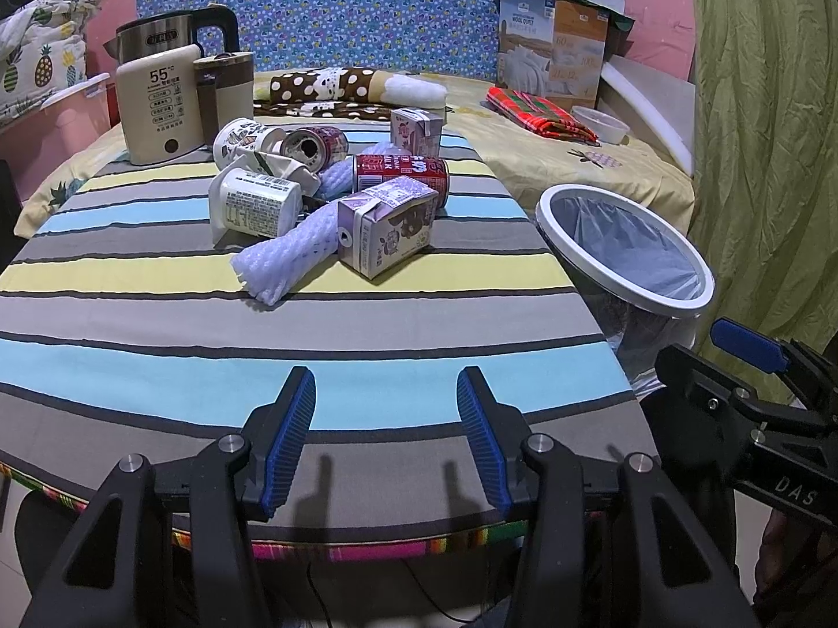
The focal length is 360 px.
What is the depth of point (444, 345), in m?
0.21
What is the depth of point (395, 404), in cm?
18.0
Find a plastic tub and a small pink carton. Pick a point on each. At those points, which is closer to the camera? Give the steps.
Plastic tub: at (628, 288), depth ≈ 26.2 cm
Small pink carton: at (385, 223), depth ≈ 23.1 cm
Depths: 23.1 < 26.2
Closer: small pink carton
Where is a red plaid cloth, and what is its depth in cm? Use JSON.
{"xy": [535, 113], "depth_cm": 91.7}
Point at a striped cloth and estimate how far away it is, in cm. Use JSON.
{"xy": [119, 337], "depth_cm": 18.8}
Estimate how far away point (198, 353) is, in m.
0.19
